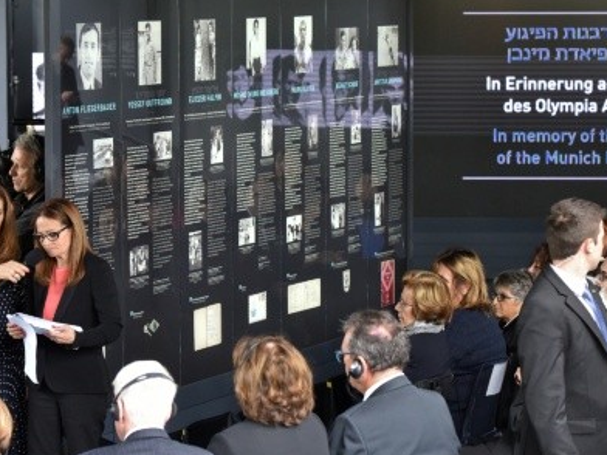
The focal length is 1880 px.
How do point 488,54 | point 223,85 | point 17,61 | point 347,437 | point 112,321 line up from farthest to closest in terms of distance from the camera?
point 17,61 > point 488,54 > point 223,85 > point 112,321 > point 347,437

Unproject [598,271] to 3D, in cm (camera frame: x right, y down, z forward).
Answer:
(151, 23, 970)

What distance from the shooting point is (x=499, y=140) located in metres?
13.5

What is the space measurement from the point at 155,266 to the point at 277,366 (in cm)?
370

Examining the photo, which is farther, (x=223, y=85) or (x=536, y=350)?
(x=223, y=85)

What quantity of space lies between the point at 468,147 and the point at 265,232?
3234mm

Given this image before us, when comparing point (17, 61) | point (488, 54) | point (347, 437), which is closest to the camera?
point (347, 437)

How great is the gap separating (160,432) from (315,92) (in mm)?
5589

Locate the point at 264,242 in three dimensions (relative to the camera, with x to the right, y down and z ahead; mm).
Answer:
(-223, 83, 10647)

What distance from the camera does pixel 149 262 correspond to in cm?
948

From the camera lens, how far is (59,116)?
8485mm

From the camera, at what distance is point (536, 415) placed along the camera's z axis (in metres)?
6.35

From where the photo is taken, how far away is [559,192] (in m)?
13.5

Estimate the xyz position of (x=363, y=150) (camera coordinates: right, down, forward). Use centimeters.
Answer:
(37, -47, 1166)

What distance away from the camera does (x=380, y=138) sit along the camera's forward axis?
1189cm

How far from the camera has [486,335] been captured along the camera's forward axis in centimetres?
866

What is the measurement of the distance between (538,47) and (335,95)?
2610 mm

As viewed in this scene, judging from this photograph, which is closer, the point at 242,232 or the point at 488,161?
the point at 242,232

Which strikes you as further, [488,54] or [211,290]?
[488,54]

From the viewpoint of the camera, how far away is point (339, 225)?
37.7 ft

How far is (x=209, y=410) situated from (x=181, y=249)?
97 cm

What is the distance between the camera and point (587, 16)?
13.4 m

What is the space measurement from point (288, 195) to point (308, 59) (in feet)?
2.68
